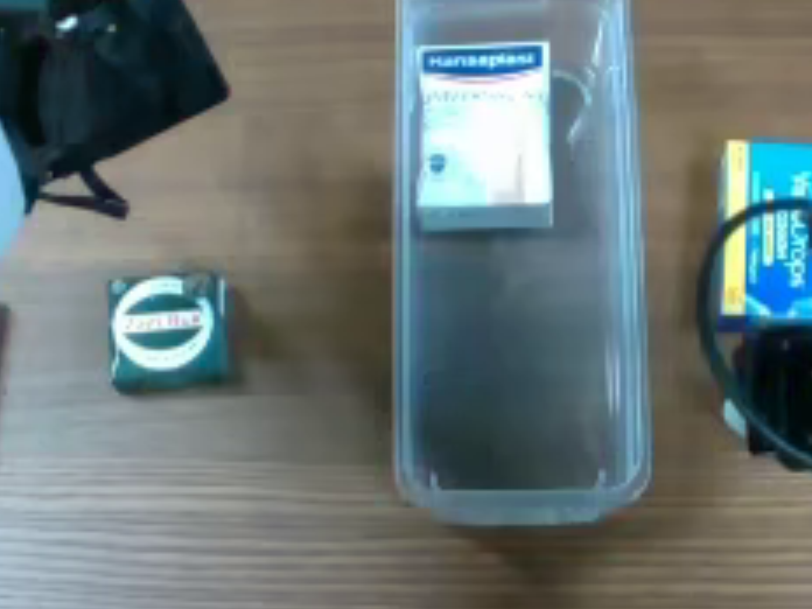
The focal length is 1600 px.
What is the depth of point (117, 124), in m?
0.733
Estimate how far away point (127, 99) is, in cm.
73.2
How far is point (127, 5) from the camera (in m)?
0.727
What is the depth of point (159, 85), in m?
0.732
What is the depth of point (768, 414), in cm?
75.8
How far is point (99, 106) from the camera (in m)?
0.683
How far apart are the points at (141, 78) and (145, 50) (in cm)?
1.3
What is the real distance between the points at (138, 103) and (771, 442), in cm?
33.8
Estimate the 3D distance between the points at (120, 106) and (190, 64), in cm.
4.1
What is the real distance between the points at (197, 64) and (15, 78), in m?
0.206
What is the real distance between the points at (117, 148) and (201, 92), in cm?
4.9
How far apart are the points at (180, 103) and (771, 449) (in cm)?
32.3
